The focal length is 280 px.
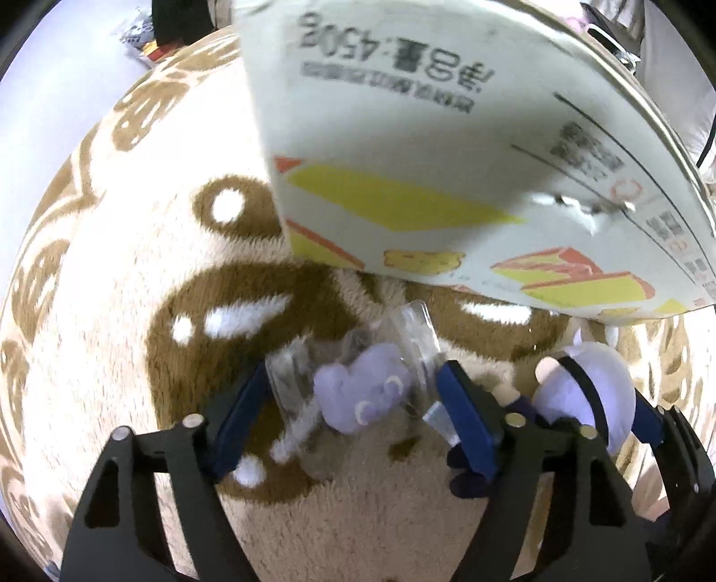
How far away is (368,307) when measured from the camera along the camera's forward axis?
12.3 cm

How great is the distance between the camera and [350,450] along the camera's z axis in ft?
0.36

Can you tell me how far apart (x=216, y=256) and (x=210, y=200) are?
3.3 cm

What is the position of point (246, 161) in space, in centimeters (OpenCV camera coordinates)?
(-6.0, -7.2, 13.3)

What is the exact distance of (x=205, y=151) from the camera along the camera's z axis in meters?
0.14

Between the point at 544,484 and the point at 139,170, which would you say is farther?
the point at 139,170

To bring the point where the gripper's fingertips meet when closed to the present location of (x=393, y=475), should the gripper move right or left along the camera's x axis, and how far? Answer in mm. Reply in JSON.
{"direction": "right", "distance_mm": 18}

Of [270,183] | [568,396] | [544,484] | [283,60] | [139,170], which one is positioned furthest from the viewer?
[139,170]

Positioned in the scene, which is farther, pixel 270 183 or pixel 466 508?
pixel 466 508

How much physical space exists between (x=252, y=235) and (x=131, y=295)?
7.5 centimetres

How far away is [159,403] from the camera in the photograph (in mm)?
100

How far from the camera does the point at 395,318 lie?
0.404ft

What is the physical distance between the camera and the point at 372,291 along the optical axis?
0.12 metres

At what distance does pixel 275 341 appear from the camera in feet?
0.37

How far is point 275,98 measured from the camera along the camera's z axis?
0.04 m

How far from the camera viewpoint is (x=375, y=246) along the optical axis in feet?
0.30

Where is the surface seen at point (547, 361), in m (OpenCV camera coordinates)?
(0.091, 0.032, 0.103)

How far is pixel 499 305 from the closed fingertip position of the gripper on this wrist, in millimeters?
81

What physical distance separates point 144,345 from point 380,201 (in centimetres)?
12.7

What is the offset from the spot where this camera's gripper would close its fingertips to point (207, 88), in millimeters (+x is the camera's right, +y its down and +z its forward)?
(-123, -205, 29)

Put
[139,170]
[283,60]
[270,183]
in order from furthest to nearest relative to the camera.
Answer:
[139,170]
[270,183]
[283,60]

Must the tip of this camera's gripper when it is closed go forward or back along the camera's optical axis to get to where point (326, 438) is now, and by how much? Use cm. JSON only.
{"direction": "back", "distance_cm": 2.2}

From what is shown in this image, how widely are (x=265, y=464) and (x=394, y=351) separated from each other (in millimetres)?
79

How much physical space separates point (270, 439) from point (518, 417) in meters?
0.10

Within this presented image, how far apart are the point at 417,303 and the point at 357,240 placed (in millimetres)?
52

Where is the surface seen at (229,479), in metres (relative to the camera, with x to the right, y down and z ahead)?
(-0.059, 0.088, 0.098)

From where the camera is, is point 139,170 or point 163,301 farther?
point 139,170
